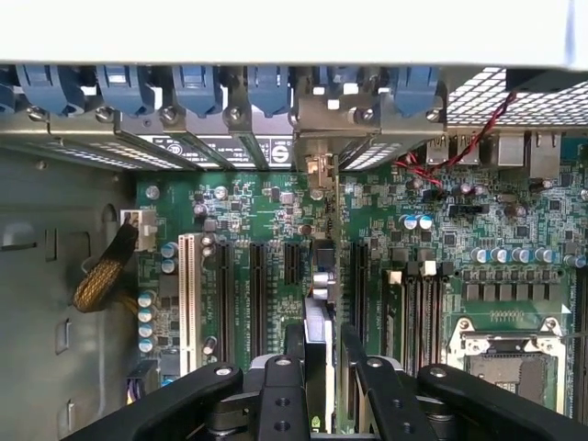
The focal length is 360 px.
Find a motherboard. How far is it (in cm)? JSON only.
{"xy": [460, 268], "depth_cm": 22.4}
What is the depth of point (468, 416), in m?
0.090
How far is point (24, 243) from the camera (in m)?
0.139
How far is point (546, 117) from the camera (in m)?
0.156
